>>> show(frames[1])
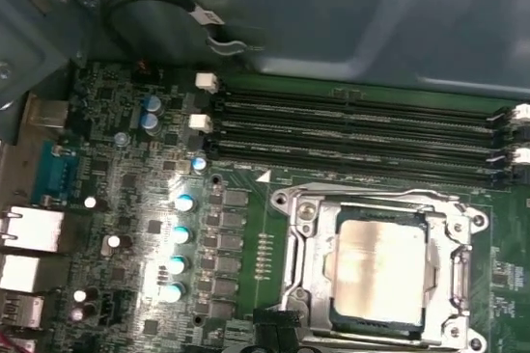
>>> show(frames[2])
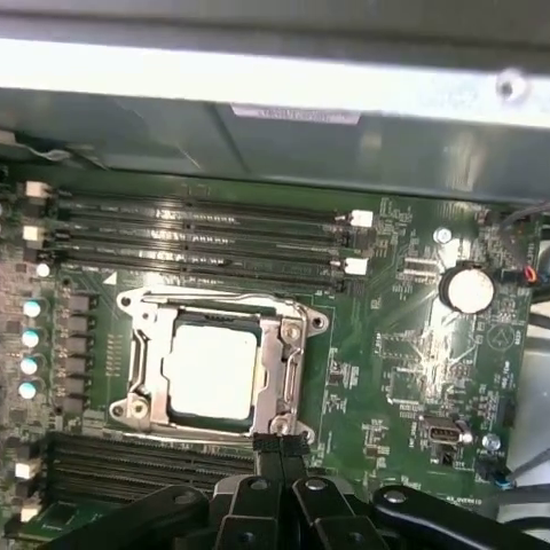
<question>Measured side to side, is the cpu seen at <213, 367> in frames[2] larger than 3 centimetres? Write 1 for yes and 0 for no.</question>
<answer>1</answer>
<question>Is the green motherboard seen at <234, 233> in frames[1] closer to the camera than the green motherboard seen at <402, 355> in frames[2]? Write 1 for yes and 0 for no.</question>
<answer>1</answer>
